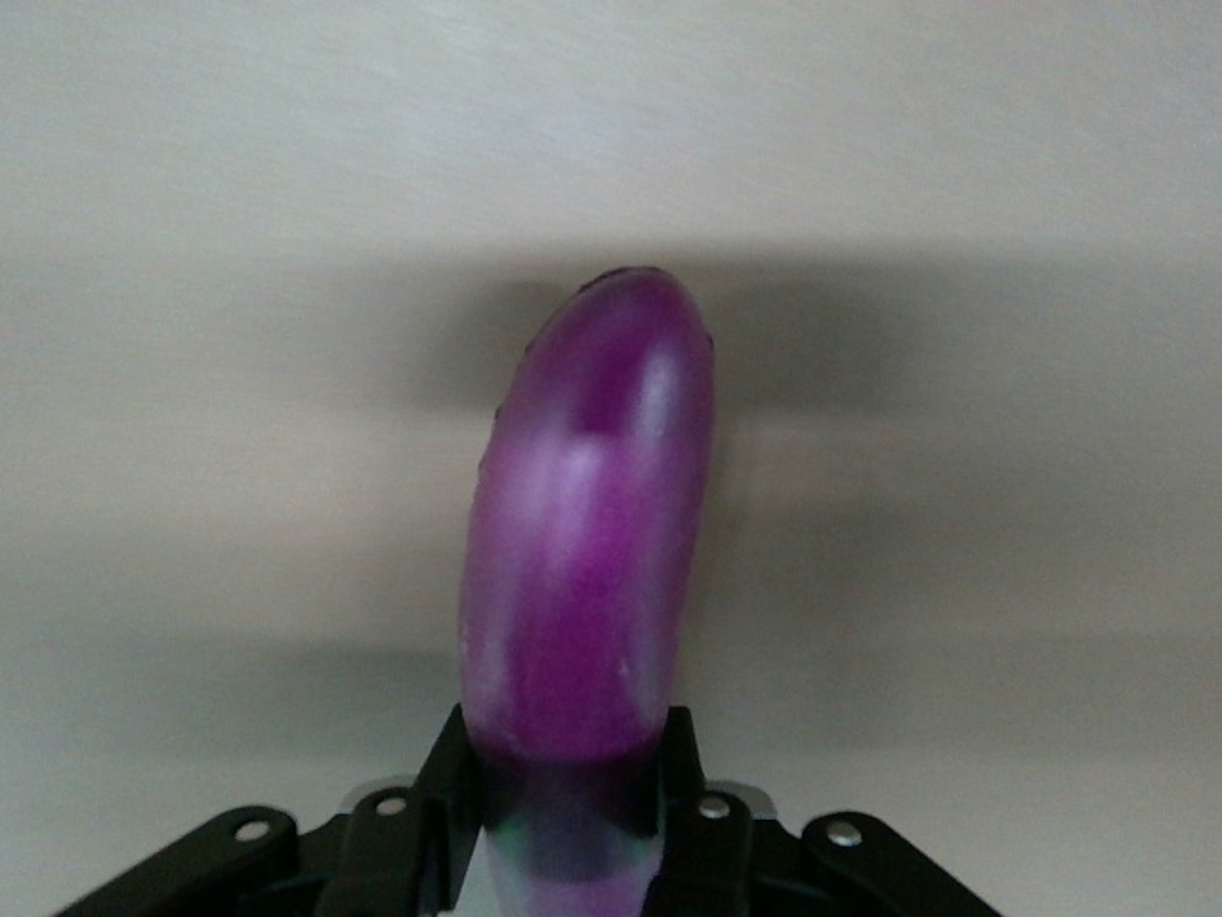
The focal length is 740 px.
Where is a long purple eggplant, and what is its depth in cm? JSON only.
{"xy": [596, 459], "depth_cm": 10.0}
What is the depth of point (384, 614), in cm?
16.5
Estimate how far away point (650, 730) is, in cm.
12.1
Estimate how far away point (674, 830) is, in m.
0.110
